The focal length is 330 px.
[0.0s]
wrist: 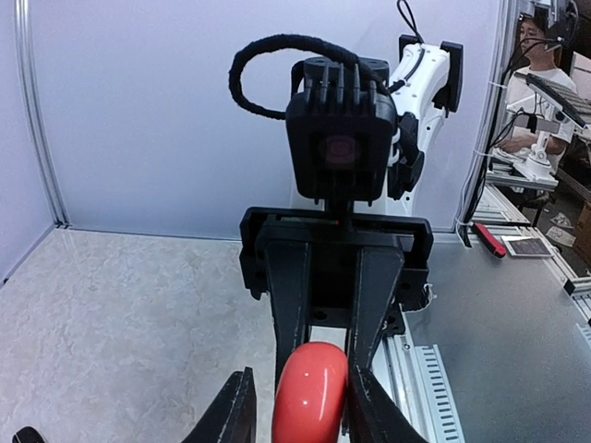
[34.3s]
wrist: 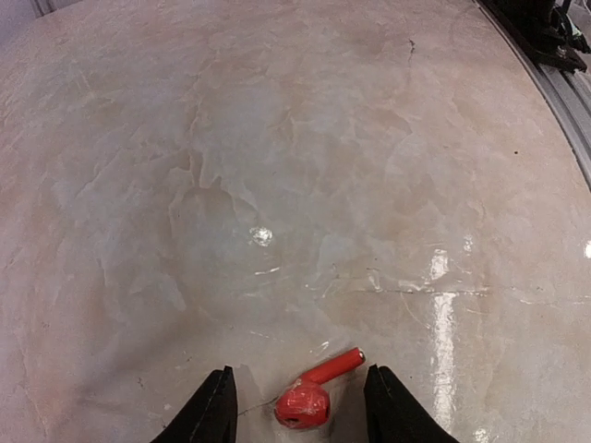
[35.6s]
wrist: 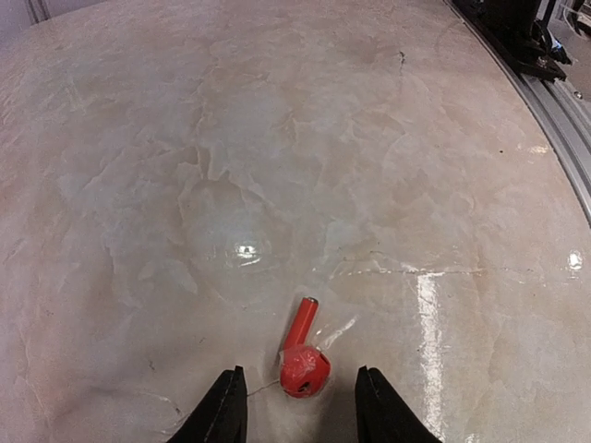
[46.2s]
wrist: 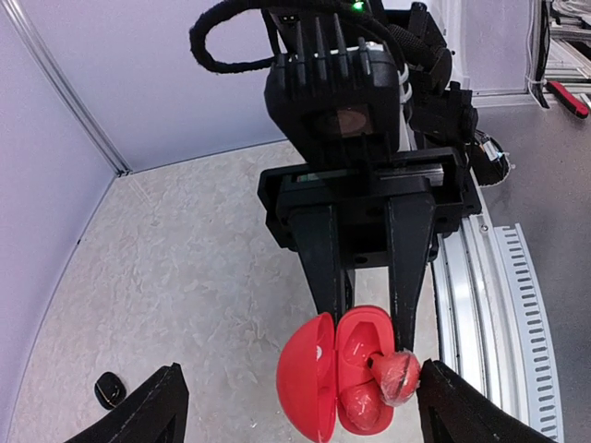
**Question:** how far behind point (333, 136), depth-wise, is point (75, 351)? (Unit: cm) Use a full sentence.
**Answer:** The range offset of point (75, 351) beyond point (333, 136) is 33.7 cm.

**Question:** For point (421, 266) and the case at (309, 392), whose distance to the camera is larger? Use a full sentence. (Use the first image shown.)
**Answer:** From the camera's viewpoint, the farther of point (421, 266) and the case at (309, 392) is point (421, 266).

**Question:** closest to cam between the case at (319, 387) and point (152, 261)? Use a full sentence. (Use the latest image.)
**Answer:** Between point (152, 261) and the case at (319, 387), the nearer to the camera turns out to be the case at (319, 387).

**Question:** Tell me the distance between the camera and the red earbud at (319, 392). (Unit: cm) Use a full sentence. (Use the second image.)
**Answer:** Along the camera's viewing axis, the red earbud at (319, 392) is 9.0 cm out.

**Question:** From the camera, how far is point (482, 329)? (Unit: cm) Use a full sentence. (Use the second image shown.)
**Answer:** The depth of point (482, 329) is 10.2 cm.

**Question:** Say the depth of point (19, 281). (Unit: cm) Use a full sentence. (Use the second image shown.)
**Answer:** Point (19, 281) is at a depth of 12.1 cm.

